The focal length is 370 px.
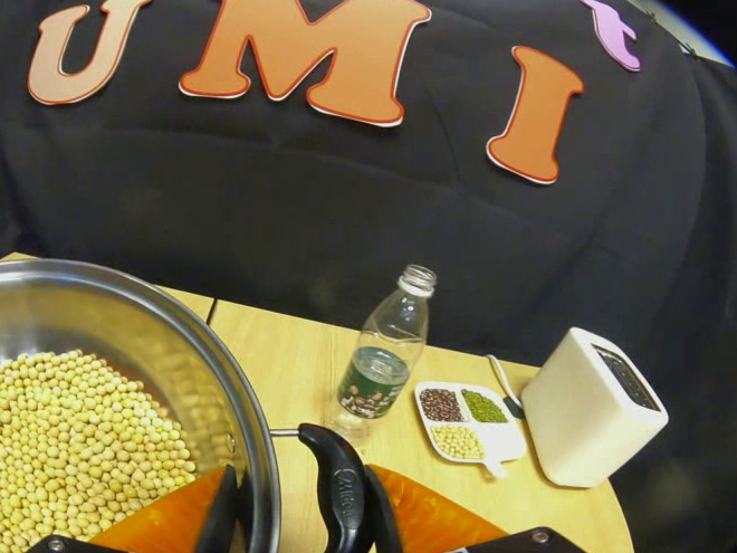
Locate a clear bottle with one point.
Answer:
(384, 355)

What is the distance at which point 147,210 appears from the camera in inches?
20.91

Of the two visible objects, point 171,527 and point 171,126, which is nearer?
point 171,527

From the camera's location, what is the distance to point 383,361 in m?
0.306

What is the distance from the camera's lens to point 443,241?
627 mm

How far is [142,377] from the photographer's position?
16.7cm

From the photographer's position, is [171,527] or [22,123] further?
[22,123]

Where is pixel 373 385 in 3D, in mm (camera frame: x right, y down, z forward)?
(7, 113, 314)

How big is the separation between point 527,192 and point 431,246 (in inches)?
8.54

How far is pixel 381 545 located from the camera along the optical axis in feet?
0.244

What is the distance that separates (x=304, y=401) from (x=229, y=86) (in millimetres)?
517

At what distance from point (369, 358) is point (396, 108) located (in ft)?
1.390

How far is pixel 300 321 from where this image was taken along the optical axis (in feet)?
1.859

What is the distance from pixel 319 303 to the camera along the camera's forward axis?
67.0 cm

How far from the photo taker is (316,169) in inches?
21.42

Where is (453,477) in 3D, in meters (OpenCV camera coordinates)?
(0.109, 0.245, 0.332)

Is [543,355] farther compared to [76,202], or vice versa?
[543,355]

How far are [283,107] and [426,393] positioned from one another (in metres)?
0.509
